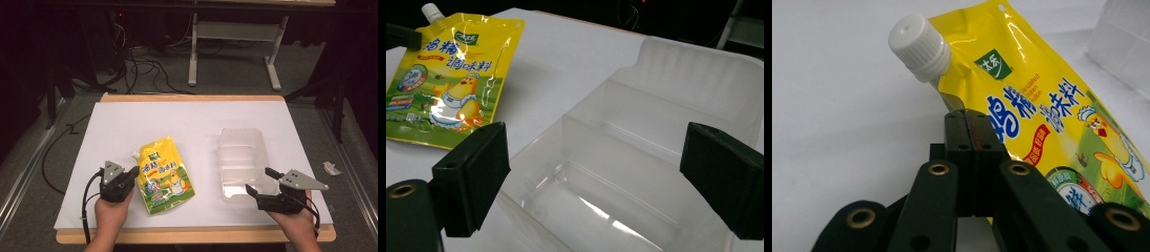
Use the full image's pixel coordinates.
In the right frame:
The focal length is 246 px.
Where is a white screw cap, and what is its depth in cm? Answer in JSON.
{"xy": [919, 44], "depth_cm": 10.8}
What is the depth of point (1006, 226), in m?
0.07
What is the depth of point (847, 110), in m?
0.21
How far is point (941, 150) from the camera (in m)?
0.09
